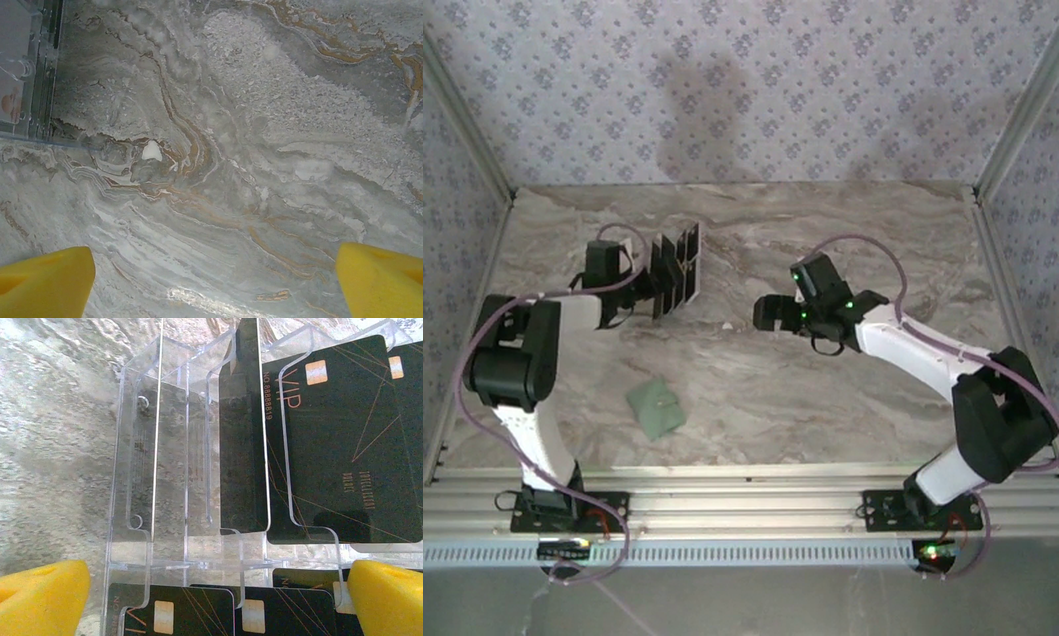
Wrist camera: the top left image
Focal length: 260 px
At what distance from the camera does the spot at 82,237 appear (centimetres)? The camera is 25.3 cm from the spot at 82,237.
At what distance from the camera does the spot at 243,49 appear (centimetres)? The camera is 20.3 cm from the spot at 243,49.
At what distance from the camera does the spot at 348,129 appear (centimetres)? The camera is 17.0 cm from the spot at 348,129.
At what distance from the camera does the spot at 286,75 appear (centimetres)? The camera is 18.8 cm from the spot at 286,75.
